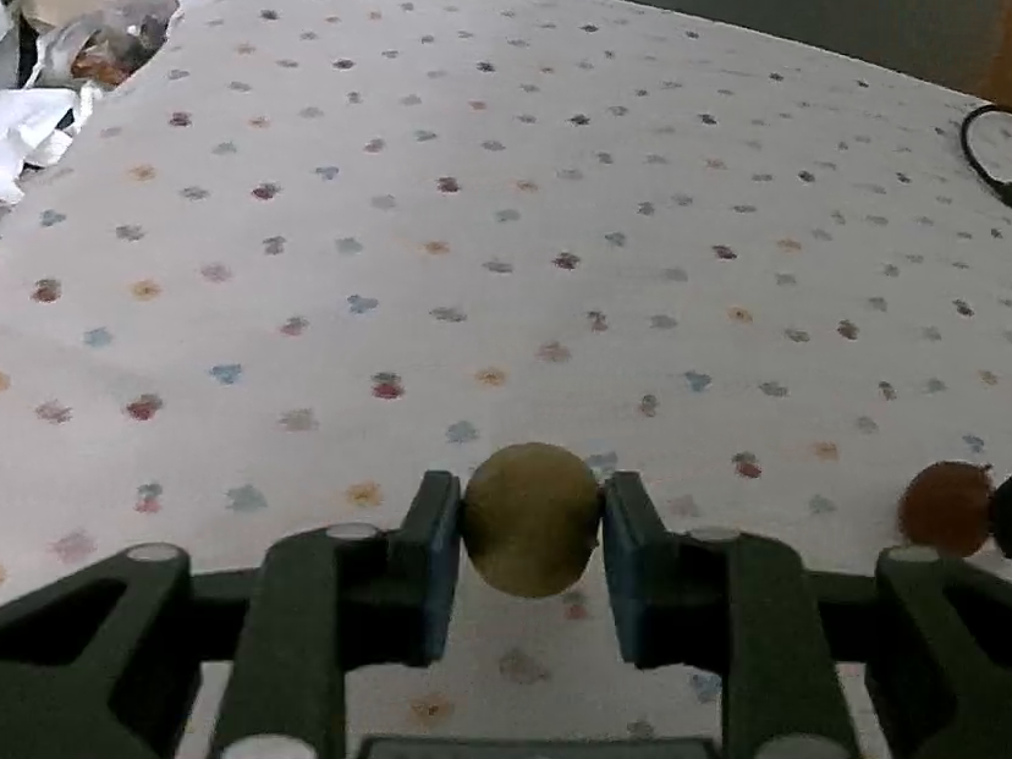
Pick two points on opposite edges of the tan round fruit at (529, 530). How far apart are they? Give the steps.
Physical size ~ 2.6 cm
Edges: (522, 597), (539, 444)
Apparent size = sqrt((539 - 522)**2 + (597 - 444)**2) = 154 px
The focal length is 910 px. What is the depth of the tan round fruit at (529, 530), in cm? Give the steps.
Distance from the camera = focal length * physical size / apparent size = 910 * 2.6 / 154 = 15.4 cm
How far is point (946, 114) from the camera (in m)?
0.428
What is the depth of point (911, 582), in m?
0.089
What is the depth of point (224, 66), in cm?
30.2
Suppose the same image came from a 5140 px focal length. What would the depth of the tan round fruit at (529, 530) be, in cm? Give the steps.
Distance from the camera = focal length * physical size / apparent size = 5140 * 2.6 / 154 = 86.8 cm
